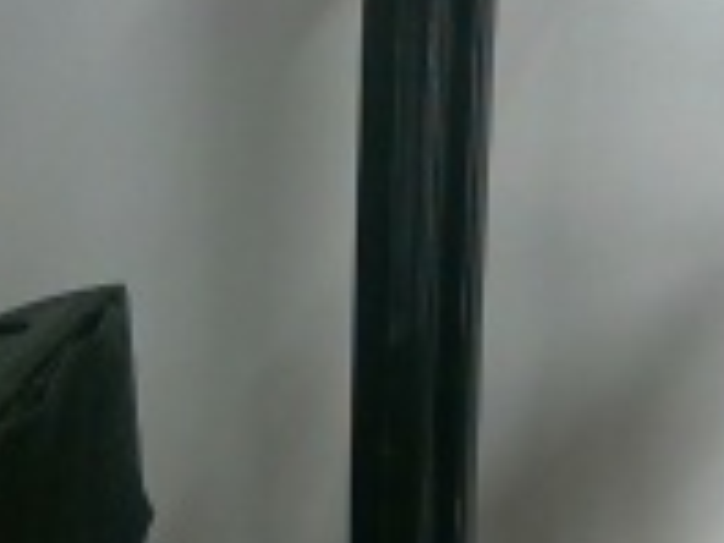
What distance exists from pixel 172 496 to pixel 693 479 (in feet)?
0.195

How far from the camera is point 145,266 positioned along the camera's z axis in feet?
0.414

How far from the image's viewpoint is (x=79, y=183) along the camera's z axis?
0.398ft

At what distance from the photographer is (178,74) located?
12.9 cm

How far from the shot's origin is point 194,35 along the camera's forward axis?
0.421 ft

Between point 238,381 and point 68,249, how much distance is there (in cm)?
2.3

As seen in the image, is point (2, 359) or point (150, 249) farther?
point (150, 249)

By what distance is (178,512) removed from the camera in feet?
0.428

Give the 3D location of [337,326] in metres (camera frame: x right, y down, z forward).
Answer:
(-0.003, 0.006, 0.138)

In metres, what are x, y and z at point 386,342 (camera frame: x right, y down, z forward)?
(0.002, 0.005, 0.091)

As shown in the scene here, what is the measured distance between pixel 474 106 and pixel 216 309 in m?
0.059

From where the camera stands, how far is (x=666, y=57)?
0.132m

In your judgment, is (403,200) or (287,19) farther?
(287,19)

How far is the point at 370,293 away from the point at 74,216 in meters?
0.043

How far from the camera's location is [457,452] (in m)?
0.094

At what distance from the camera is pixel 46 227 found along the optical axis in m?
0.122

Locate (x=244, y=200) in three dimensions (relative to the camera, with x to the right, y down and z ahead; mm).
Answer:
(-13, -8, 135)

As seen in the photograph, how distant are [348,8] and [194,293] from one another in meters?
0.036

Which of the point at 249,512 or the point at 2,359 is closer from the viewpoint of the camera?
the point at 2,359

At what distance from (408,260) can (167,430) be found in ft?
0.162

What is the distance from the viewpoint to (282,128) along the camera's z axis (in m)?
0.136
